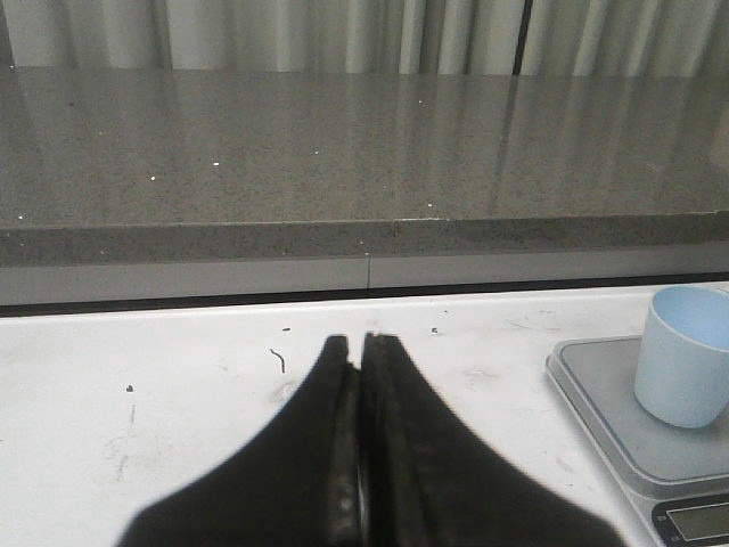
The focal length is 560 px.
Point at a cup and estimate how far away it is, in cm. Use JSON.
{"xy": [681, 376], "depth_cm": 37.9}
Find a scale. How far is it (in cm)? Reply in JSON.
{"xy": [669, 470], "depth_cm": 37.4}
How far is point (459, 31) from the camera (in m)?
1.117
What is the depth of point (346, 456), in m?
0.080
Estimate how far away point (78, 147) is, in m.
0.690
